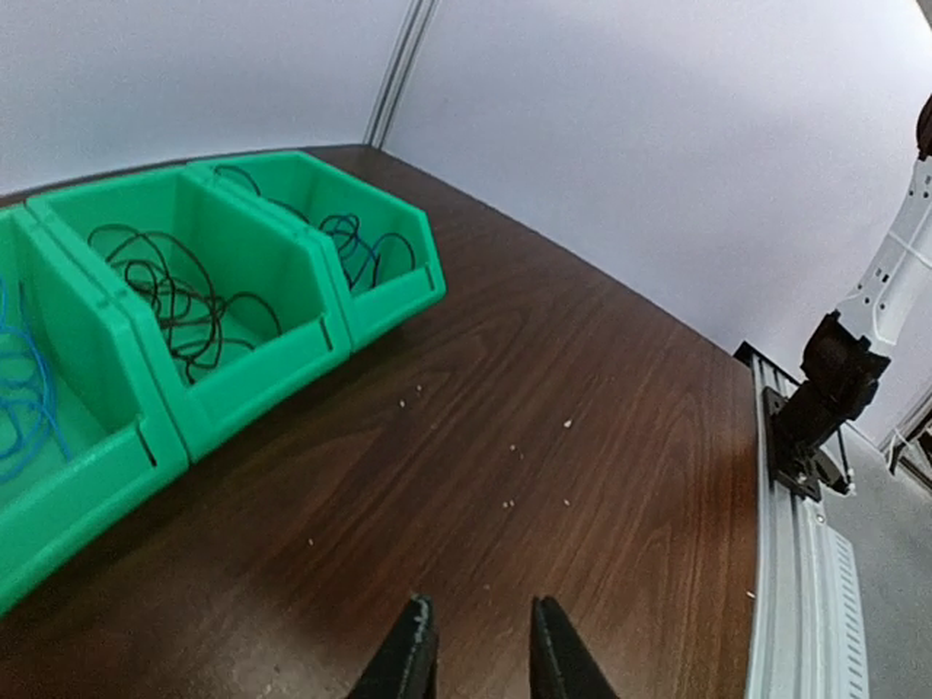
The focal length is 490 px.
Distance and direction, both horizontal and vertical, from the gripper's aim to the green bin at <296, 188>? 159mm left and 66mm up.
fingertips to the green bin at <296, 188>, forward component along the approach axis only? Approximately 341mm.
